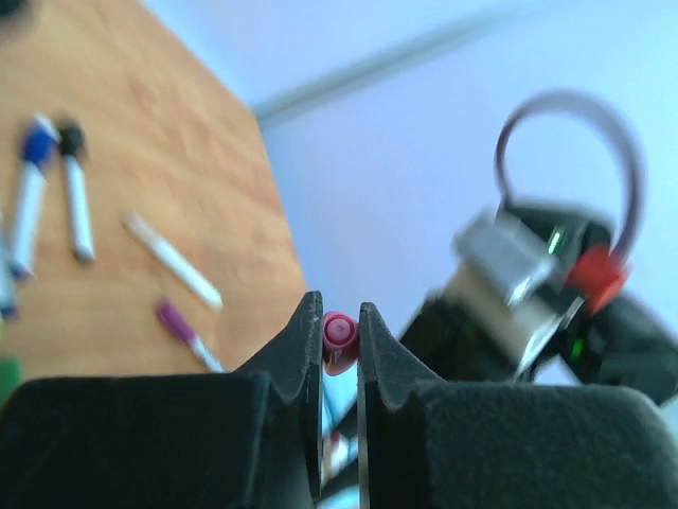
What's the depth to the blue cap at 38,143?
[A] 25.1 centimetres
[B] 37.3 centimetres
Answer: A
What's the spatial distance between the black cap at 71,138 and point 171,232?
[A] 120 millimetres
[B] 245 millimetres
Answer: A
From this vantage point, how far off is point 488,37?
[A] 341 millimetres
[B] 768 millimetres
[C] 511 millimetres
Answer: B
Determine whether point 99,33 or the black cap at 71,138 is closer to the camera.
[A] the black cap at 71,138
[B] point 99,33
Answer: A
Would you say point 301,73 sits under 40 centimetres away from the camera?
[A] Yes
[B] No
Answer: B
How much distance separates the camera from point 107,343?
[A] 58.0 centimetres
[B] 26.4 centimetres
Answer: B
